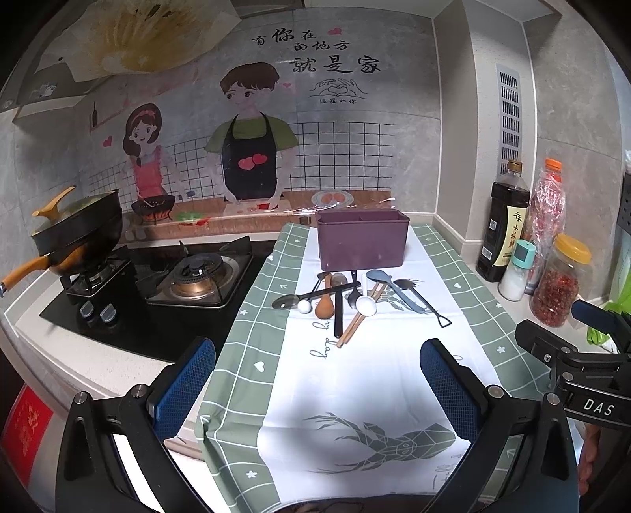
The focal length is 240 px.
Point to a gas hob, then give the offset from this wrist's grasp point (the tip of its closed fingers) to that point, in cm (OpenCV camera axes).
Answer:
(158, 284), offset (-34.7, 0.4, 32.0)

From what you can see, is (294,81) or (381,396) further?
(294,81)

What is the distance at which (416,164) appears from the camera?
1.969ft

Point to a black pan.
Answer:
[79, 225]

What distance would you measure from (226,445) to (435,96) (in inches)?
33.18

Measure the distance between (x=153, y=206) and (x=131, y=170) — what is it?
6.53 inches

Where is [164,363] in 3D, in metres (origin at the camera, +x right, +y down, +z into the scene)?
(-0.229, 0.144, 0.291)

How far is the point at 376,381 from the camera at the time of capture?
0.272 metres

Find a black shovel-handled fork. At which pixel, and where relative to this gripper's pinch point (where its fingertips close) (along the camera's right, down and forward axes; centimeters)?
[428,302], offset (19.9, 2.8, 26.6)

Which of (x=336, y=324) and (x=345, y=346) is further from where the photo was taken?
(x=336, y=324)

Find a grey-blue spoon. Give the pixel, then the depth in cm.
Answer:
(389, 286), 45.1 cm

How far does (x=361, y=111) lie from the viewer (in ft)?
1.766

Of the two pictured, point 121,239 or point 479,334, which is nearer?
point 479,334

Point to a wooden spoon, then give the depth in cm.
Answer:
[325, 303], 40.5 cm

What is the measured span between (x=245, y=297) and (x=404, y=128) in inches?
22.73

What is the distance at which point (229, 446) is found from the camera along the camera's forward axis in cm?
19.4

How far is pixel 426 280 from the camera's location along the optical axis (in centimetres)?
45.8

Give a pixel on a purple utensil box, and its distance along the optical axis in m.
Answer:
[362, 239], 0.471 m

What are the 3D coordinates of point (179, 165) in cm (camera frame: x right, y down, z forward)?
(-43.0, -31.7, 62.4)

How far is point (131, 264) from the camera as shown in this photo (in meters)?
0.575

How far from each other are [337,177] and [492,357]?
564 mm

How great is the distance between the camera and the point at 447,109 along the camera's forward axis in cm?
47.8

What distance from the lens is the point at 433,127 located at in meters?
0.539
